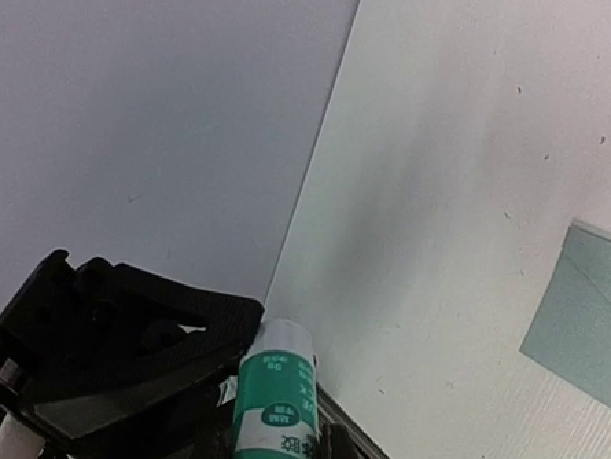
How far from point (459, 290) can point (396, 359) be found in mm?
105

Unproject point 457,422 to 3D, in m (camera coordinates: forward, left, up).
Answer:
(0.399, -0.142, -0.179)

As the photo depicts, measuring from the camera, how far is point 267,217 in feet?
2.14

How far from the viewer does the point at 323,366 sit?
1.872 feet

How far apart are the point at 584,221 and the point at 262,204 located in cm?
41.8

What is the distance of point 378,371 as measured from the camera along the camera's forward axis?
0.49 m

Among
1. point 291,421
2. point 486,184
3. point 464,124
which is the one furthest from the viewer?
point 464,124

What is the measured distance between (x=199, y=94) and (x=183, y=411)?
462mm

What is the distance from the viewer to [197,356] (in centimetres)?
11.9

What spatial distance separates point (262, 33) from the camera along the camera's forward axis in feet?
1.84

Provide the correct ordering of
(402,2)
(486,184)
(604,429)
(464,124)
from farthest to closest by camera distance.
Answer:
(402,2) → (464,124) → (486,184) → (604,429)

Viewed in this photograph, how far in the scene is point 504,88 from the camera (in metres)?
0.41

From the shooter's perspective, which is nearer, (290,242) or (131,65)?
(131,65)

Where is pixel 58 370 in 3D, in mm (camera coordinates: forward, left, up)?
(133, 78, -46)

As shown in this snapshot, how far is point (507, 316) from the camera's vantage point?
37.9 centimetres

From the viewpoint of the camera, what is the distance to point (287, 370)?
0.11m

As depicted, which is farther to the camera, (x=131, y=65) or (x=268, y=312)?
(x=268, y=312)

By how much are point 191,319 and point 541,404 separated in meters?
0.32

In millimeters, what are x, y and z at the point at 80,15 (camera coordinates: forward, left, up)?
(446, 249, 237)

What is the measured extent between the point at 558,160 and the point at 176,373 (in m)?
0.35

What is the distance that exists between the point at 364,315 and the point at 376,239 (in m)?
0.09

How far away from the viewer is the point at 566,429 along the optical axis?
0.31 meters
